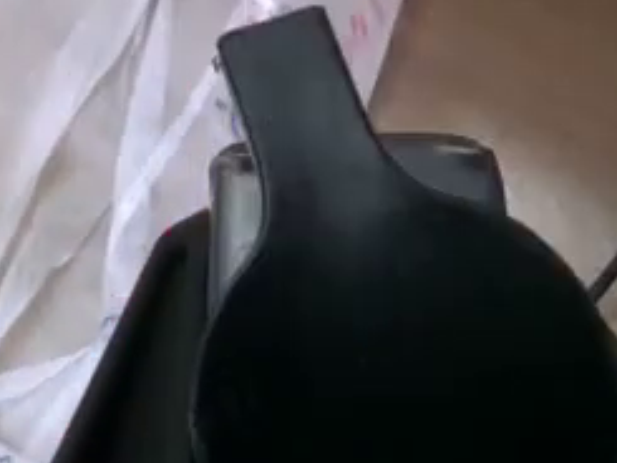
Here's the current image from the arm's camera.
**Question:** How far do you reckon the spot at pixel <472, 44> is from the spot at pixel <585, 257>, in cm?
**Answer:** Close to 10.4 centimetres.

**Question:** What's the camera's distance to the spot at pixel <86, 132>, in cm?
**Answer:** About 39.6 centimetres from the camera.

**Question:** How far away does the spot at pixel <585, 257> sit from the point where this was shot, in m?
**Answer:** Roughly 0.293 metres from the viewpoint.

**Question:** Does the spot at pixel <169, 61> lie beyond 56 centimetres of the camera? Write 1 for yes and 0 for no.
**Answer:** 0

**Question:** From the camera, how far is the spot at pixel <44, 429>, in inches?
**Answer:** About 13.8 inches.

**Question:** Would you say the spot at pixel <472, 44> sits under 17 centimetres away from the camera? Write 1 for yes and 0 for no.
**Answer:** 0

